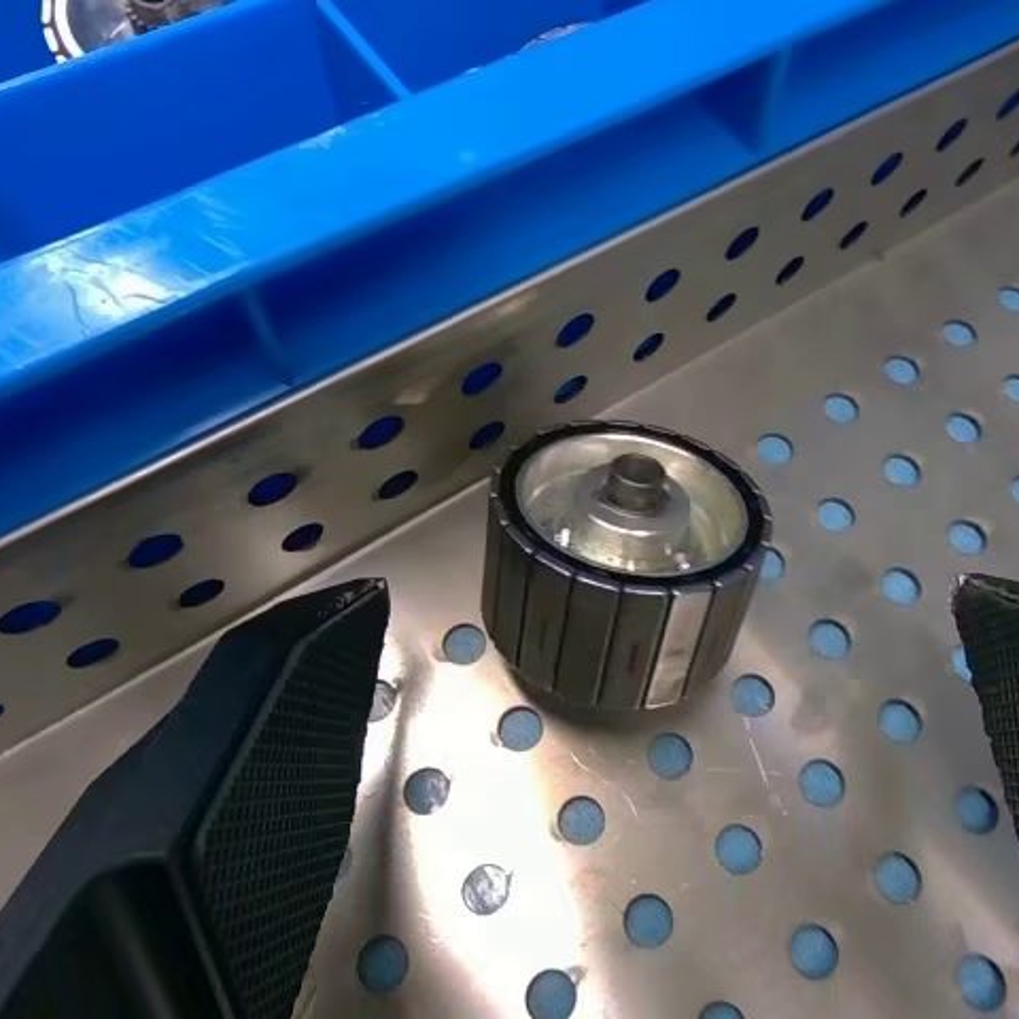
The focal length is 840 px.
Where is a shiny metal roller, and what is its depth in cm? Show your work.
Pixel: (627, 531)
Endpoints: (615, 708), (636, 425)
Size in the image = √((636 - 615)² + (708 - 425)²) = 284 px
True size ≈ 3.9 cm
Distance from the camera = focal length · true size / size in the image = 840 · 3.9 / 284 = 11.5 cm
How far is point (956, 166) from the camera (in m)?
0.164
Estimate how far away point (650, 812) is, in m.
0.116
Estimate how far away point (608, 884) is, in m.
0.111
